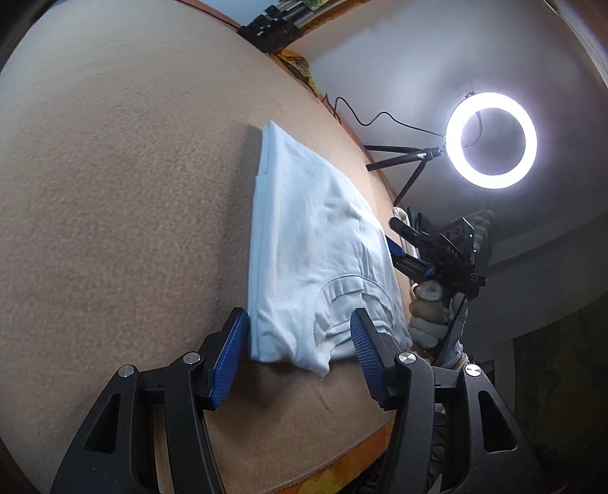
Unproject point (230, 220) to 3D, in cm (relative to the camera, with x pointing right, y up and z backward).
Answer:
(-3.8, 1.8, -12.2)

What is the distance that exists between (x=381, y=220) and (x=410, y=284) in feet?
0.520

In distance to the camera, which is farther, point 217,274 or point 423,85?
point 423,85

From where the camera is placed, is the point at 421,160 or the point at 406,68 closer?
the point at 406,68

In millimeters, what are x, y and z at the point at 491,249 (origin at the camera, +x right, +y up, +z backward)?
(1069, 21, -980)

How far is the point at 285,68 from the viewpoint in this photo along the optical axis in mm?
324

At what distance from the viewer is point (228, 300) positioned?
0.104m

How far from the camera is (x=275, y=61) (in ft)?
0.984

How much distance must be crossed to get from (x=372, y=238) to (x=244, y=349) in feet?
0.557

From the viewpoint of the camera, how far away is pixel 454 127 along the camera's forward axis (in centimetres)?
38.0

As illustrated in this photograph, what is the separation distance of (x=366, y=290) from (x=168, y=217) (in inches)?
6.30

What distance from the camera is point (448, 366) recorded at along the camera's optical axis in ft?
0.890

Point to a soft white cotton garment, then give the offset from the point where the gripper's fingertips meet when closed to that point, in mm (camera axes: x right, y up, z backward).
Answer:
(315, 262), offset (11, 29, -25)

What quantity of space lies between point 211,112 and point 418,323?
0.352 m

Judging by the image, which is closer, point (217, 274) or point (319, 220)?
point (217, 274)

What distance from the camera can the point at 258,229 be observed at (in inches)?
5.37

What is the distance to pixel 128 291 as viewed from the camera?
0.224ft

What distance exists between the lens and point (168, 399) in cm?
5.0
